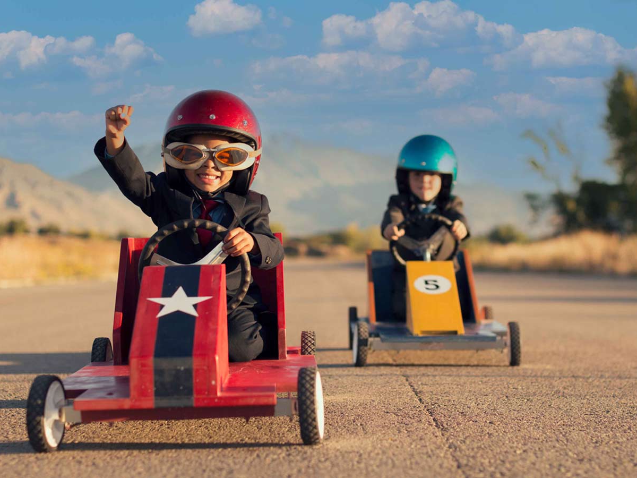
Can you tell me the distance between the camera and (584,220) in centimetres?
3950

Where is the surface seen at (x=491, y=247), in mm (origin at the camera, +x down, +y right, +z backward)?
(425, 8398, -39497)

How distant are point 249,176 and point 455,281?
293cm

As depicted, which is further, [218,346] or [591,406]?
[591,406]

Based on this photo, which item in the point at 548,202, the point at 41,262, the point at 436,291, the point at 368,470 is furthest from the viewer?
the point at 548,202

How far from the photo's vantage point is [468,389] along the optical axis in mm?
5542

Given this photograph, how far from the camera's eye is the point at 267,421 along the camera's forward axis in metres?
4.41

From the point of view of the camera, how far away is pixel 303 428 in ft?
12.2

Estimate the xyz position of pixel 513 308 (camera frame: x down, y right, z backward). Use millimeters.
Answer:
(1138, 3165, -13275)

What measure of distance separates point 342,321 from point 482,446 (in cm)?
723

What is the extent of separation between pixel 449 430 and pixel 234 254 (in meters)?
1.44

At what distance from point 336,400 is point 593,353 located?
353 cm

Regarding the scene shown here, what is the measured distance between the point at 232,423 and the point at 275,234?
137cm

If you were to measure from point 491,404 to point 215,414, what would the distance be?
2.00 metres

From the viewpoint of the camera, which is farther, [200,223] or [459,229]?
[459,229]

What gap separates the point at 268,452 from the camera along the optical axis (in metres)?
3.70

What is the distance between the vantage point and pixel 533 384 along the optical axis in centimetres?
578

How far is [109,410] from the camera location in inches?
142

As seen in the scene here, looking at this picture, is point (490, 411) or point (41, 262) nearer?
point (490, 411)

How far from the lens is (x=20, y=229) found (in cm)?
4460

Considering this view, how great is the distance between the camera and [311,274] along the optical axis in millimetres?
27068

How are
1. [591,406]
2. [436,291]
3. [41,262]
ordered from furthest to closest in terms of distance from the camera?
[41,262]
[436,291]
[591,406]

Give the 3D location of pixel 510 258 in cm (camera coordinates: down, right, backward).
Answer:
(83, 818, -3476)
